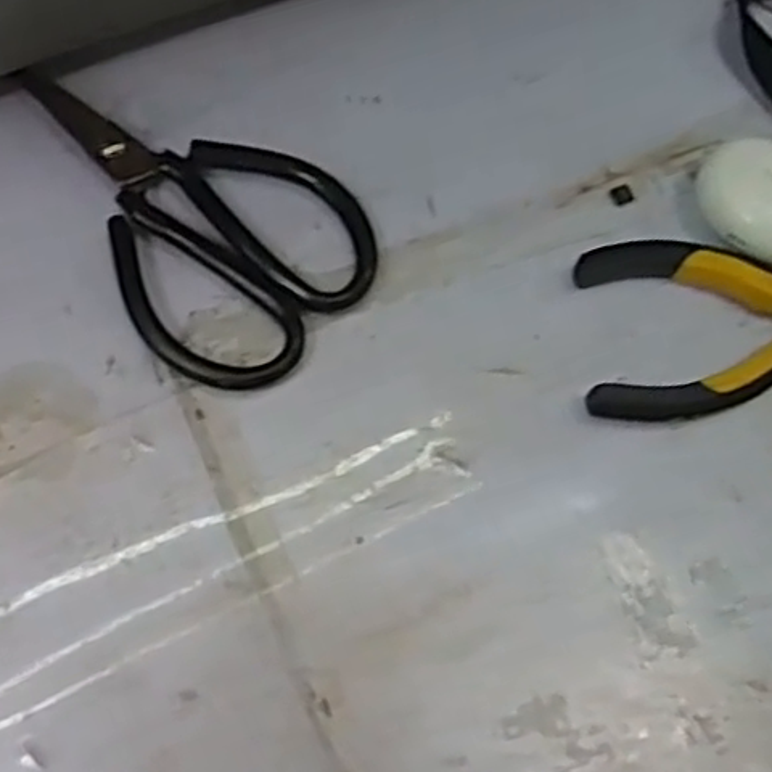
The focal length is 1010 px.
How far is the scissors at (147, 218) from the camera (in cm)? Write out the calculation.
Opposite edges: (22, 87), (359, 201)
True span across the view: about 14.3 cm
Span in the image = sqrt((359 - 22)^2 + (201 - 87)^2) = 356 px
Depth = focal length * true span / span in the image = 1010 * 14.3 / 356 = 40.6 cm
